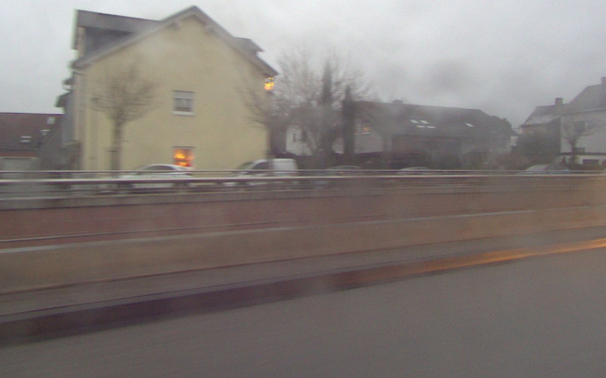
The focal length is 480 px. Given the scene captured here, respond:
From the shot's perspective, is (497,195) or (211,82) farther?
(211,82)

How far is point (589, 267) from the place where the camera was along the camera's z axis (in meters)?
7.09

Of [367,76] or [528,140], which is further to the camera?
[528,140]

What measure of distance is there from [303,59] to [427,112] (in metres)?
23.9

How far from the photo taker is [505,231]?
8952 millimetres

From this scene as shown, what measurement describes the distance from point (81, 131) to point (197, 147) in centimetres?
597

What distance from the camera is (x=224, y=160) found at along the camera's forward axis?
2592 centimetres

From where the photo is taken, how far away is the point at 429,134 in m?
48.5

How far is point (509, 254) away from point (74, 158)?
66.0 feet

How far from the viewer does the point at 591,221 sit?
423 inches

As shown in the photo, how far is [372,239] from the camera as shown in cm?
714

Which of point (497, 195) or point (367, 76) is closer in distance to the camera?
point (497, 195)

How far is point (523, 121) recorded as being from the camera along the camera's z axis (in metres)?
60.8

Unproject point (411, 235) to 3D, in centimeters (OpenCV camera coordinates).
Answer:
(164, 68, 767)

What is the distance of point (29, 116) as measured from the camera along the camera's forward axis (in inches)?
2377

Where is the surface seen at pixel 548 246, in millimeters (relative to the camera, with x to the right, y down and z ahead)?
(3963, 878, 8411)

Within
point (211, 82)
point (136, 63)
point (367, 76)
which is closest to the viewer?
point (136, 63)

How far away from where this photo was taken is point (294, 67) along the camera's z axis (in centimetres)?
3363

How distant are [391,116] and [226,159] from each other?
30.5ft

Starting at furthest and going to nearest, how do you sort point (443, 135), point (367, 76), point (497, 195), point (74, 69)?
1. point (443, 135)
2. point (367, 76)
3. point (74, 69)
4. point (497, 195)

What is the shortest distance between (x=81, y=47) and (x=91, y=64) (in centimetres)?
154

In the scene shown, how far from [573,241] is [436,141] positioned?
144 feet

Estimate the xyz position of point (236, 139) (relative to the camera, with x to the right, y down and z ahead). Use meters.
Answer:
(-3.78, -2.67, 26.31)
